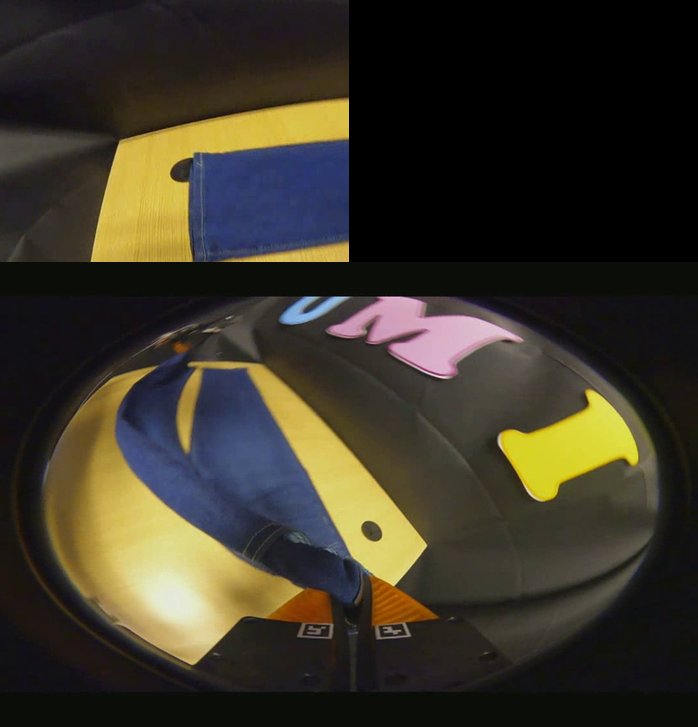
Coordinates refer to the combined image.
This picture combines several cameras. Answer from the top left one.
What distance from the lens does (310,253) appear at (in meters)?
0.229

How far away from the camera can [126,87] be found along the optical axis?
0.437 m

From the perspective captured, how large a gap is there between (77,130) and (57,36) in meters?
0.219

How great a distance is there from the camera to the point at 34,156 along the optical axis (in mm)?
493

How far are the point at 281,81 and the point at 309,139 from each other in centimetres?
12.6

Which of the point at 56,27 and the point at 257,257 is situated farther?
the point at 56,27

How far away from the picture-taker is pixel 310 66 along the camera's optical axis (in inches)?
16.14

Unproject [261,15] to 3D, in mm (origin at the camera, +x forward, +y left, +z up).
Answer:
(338, -108, 192)

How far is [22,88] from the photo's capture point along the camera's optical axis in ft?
1.275

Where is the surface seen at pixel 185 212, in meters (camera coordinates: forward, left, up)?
(0.340, -0.013, -0.120)

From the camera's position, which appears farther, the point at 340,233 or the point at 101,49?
the point at 101,49

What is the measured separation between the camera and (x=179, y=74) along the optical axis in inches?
16.79

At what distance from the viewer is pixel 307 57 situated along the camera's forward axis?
0.396 m

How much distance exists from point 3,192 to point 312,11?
2.111 feet

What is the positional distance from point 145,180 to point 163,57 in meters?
0.220

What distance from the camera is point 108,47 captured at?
0.366m
